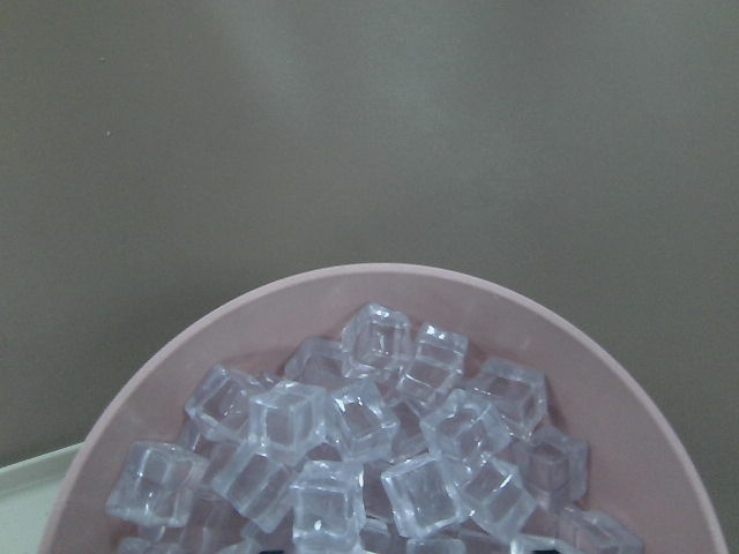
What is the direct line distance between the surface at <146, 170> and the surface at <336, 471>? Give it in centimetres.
21.3 cm or so.
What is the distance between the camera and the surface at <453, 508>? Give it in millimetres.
192 mm, roughly.
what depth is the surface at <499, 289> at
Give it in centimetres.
About 18.6 cm from the camera.
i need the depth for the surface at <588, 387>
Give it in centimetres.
Estimated at 19.0 cm.
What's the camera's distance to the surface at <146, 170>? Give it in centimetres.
Maybe 31.1 cm.
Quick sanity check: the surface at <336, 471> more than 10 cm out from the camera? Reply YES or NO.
YES
